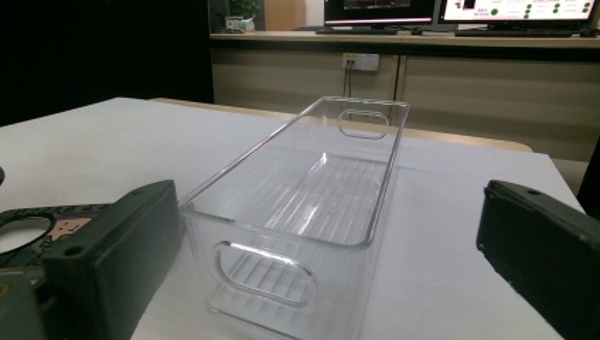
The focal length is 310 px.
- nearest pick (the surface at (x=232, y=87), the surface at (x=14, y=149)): the surface at (x=14, y=149)
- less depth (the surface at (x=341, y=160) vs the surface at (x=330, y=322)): the surface at (x=330, y=322)
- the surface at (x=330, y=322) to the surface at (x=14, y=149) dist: 19.8 inches
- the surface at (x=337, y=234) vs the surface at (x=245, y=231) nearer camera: the surface at (x=245, y=231)
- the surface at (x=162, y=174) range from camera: 13.7 inches
